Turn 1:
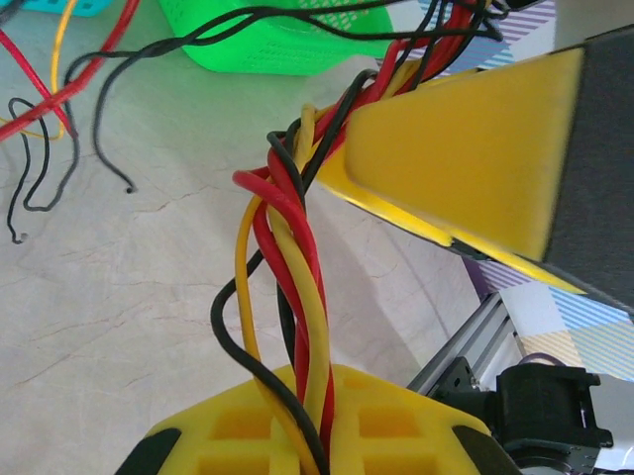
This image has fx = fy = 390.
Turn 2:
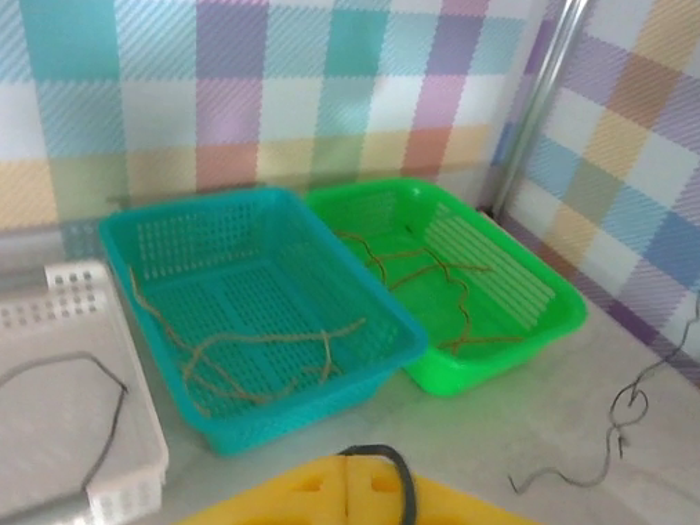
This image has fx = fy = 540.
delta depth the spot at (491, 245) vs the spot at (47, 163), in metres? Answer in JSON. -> {"estimate_m": 0.172}
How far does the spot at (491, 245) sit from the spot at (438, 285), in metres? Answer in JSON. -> {"estimate_m": 0.098}
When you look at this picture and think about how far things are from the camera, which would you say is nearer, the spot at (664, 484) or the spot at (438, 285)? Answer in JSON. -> {"estimate": "spot at (664, 484)"}
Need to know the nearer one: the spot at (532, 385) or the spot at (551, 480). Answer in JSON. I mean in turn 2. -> {"estimate": "spot at (551, 480)"}
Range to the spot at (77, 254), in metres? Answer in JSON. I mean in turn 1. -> {"estimate_m": 0.230}
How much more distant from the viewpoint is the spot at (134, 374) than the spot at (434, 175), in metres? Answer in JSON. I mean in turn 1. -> {"estimate_m": 0.163}
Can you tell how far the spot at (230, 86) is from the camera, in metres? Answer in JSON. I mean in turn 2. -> {"estimate_m": 0.683}
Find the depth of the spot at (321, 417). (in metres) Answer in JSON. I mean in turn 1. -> {"estimate_m": 0.062}
